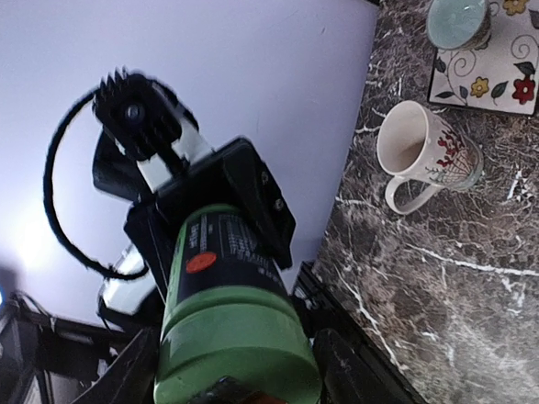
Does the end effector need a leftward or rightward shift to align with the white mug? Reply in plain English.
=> The answer is right.
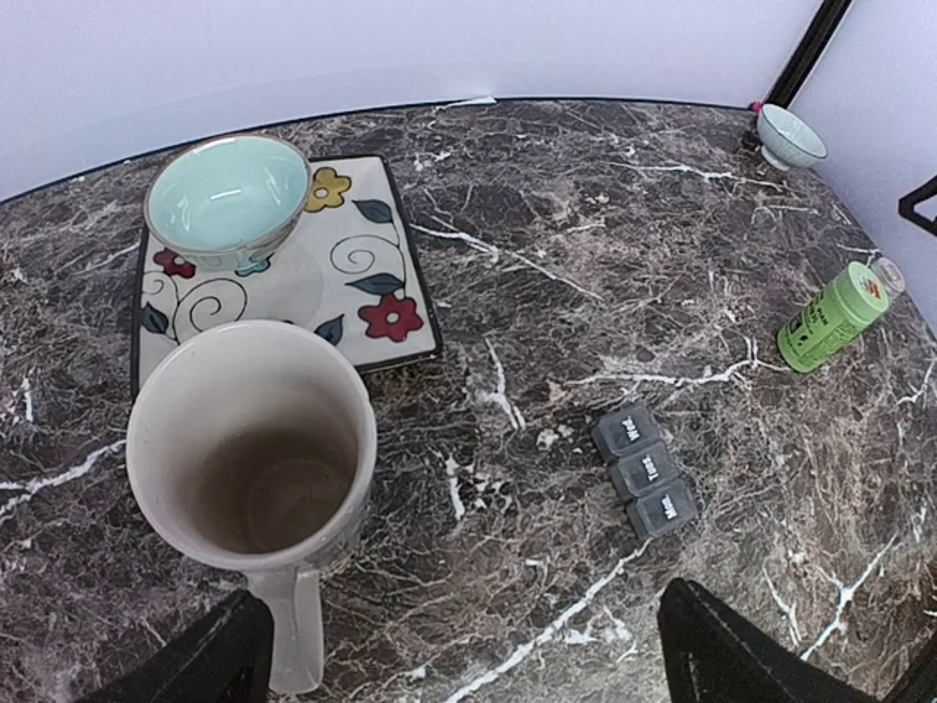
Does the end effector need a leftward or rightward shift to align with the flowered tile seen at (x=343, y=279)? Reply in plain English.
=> The answer is left.
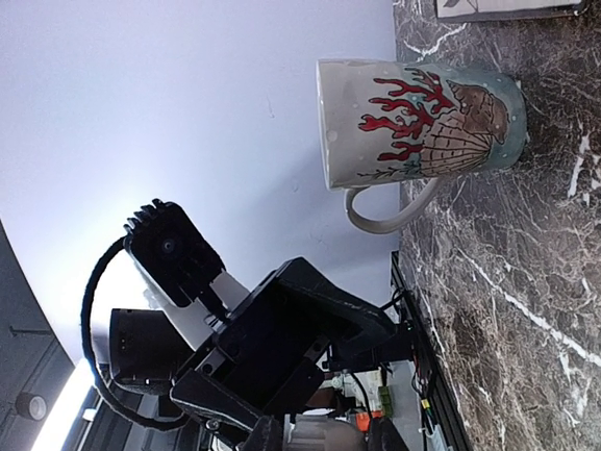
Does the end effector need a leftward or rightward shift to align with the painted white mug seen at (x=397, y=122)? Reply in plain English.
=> The answer is right.
